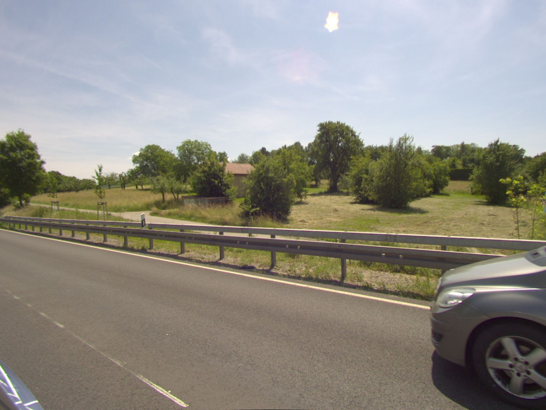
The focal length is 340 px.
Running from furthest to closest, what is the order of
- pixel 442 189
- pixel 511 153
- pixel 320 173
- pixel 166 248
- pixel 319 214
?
pixel 320 173, pixel 442 189, pixel 511 153, pixel 319 214, pixel 166 248

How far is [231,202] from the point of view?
34677mm

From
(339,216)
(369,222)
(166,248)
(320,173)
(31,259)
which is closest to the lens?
(31,259)

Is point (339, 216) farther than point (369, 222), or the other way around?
point (339, 216)

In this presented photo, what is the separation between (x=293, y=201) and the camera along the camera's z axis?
2938 cm

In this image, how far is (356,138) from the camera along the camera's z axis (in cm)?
7330

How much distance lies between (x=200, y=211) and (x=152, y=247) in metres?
17.0

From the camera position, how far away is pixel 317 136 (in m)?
69.8

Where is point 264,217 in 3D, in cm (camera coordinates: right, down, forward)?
(-69, 104, 2812)

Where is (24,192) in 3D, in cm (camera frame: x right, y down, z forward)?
(-3347, -165, 4586)

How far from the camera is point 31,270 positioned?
8.57m

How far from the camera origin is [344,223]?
90.2 ft

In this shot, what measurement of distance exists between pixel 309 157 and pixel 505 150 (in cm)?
3935

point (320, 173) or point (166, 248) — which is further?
point (320, 173)

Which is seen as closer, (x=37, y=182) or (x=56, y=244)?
(x=56, y=244)

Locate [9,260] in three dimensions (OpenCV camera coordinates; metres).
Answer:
(-7.98, 1.64, 10.33)

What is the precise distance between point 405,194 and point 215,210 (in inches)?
810

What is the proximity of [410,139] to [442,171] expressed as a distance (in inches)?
1250

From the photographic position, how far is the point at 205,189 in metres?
36.4

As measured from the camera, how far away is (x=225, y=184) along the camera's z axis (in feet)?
117

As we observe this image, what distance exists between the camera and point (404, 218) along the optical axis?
30.6 metres

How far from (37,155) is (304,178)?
38187 millimetres

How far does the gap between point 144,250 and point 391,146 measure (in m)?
32.2
